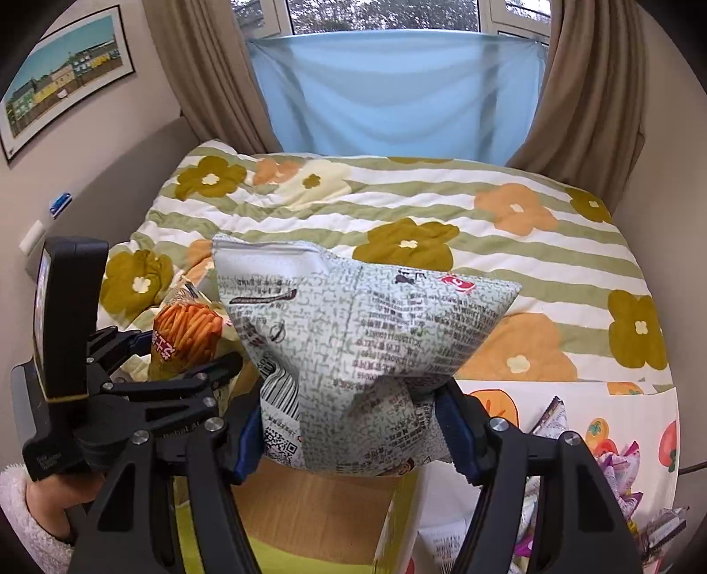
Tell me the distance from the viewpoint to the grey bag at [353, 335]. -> Somewhere near 7.9 cm.
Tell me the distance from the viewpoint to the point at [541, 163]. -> Somewhere near 90.1 cm.
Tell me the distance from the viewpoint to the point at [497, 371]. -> Somewhere near 49.4 cm.
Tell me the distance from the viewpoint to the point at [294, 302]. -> Somewhere near 8.6 cm.
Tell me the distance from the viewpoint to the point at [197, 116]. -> Somewhere near 99.1 cm.
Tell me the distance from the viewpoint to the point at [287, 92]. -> Somewhere near 103.8 cm.
